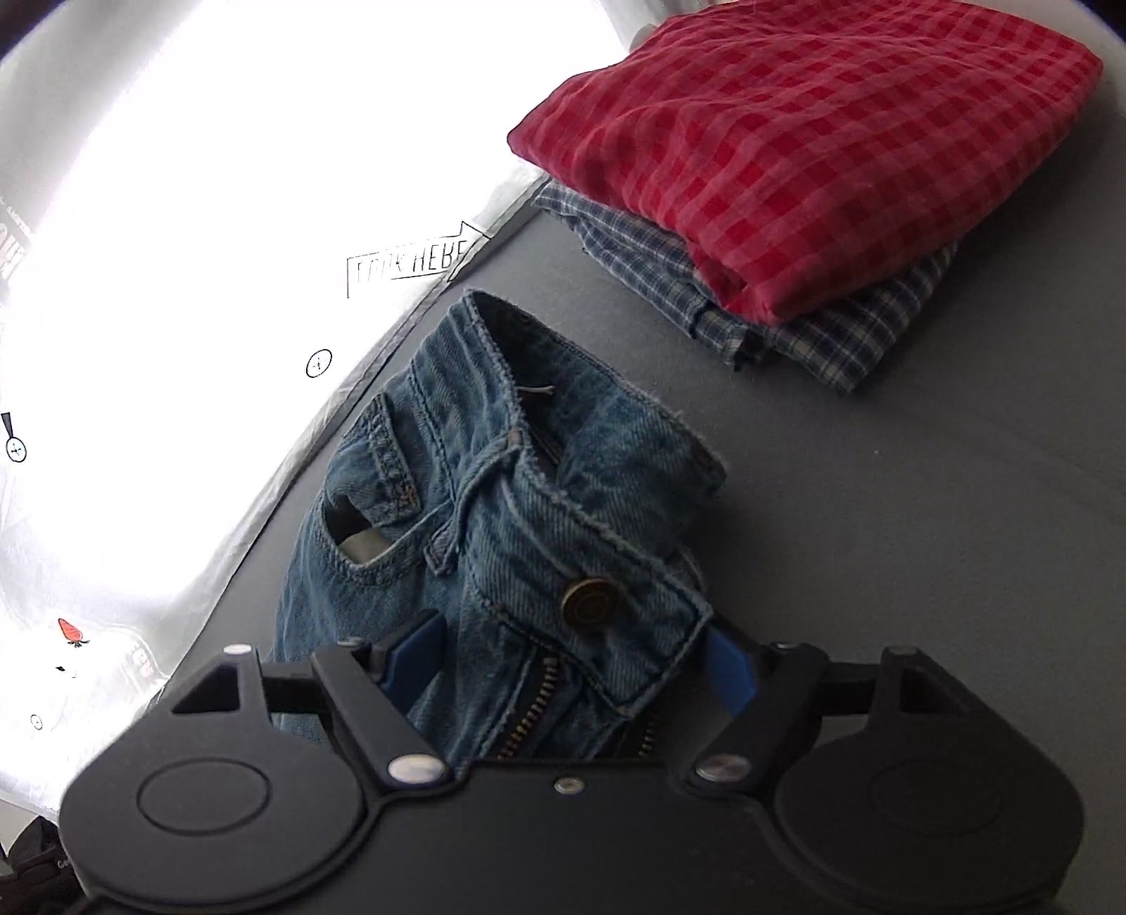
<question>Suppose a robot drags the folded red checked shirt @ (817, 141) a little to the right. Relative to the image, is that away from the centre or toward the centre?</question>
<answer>Away from the centre.</answer>
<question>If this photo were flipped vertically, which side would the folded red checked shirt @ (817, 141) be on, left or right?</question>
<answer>Right.</answer>
